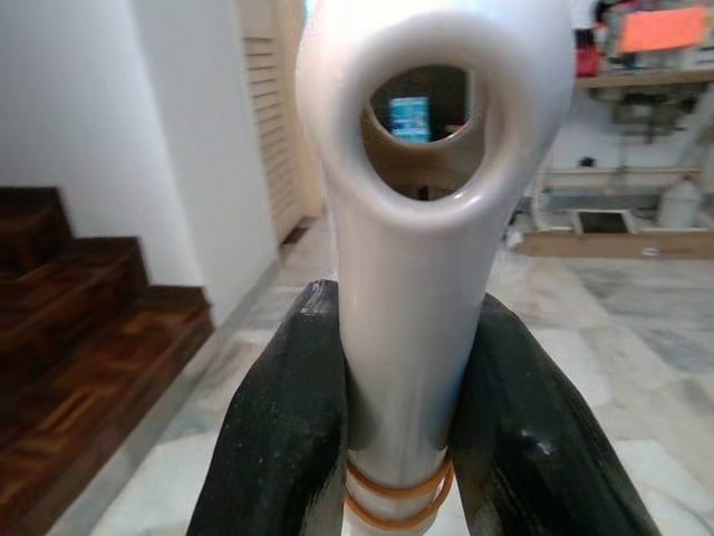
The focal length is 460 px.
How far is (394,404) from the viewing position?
0.229 feet

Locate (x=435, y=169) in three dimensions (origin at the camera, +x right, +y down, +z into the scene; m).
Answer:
(0.010, -0.014, 0.065)

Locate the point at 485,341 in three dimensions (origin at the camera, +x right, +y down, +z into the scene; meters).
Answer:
(0.020, 0.012, 0.073)

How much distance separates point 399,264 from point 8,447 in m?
1.141

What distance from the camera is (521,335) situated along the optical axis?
7.3cm

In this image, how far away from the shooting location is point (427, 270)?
0.057 m

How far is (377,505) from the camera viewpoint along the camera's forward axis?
8.9 cm

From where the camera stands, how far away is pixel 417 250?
56mm

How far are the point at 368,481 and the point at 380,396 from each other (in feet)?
0.083

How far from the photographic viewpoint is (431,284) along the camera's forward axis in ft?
0.189

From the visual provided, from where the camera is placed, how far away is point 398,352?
6.3cm

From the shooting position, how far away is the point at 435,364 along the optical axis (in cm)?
6.5

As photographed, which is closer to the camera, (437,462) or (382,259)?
(382,259)

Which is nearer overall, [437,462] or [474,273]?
[474,273]

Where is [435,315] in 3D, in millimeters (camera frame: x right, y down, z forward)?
(10, 6, 60)

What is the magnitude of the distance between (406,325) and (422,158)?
0.024 m

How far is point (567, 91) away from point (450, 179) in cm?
1.9

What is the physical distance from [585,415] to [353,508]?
0.052 m

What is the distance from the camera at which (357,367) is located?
6.8 cm

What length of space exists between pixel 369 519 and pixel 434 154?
0.074 meters
